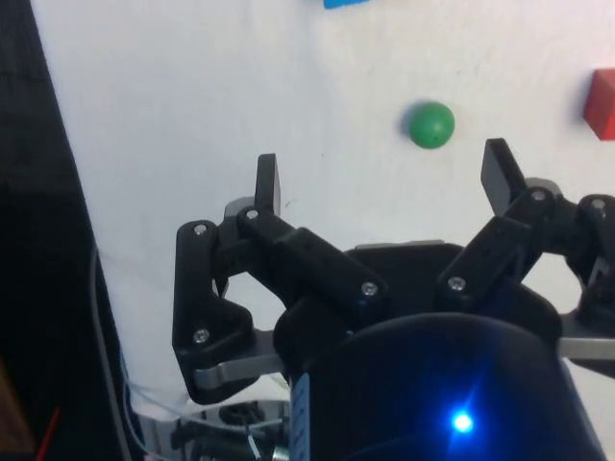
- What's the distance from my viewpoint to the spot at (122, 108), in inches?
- It's about 22.8 in away.
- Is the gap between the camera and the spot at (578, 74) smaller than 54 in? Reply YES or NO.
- YES
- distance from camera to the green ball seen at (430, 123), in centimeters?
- Roughly 54.3 cm from the viewpoint.
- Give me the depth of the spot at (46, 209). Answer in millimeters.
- It's roughly 1499 mm from the lens.
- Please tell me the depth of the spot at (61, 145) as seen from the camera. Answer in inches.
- The depth is 59.3 in.
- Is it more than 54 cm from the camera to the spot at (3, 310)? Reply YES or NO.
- YES
